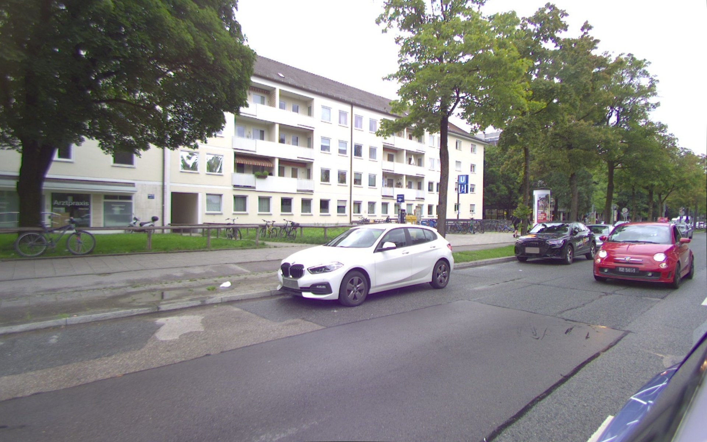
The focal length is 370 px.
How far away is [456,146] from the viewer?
168 feet

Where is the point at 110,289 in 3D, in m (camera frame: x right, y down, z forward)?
(-4.69, 1.38, 7.19)

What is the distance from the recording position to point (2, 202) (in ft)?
66.8

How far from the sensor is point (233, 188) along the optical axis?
29.3 metres

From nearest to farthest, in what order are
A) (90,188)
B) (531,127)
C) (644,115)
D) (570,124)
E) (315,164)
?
(531,127) → (570,124) → (90,188) → (644,115) → (315,164)

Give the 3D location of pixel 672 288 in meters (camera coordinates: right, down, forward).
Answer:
(7.07, 1.51, 7.97)

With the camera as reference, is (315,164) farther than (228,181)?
Yes

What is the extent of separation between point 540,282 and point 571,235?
5.77m

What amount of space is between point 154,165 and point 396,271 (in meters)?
23.7

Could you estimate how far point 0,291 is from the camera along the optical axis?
6.65 metres

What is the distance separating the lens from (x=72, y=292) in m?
6.84

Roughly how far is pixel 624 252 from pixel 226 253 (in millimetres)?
11245

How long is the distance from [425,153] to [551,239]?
3482 centimetres

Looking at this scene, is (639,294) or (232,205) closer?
(639,294)

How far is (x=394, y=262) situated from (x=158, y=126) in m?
13.1

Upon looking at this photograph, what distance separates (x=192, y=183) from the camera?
27.2 metres

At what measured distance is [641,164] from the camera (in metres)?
25.6

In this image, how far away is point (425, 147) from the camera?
46.4 m

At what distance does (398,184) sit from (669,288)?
36.8 m

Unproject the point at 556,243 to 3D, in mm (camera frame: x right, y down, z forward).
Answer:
(7276, 899, 12814)

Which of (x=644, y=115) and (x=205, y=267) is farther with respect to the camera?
(x=644, y=115)

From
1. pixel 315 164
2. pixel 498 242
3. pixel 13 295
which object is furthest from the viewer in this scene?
pixel 315 164

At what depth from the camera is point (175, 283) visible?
311 inches
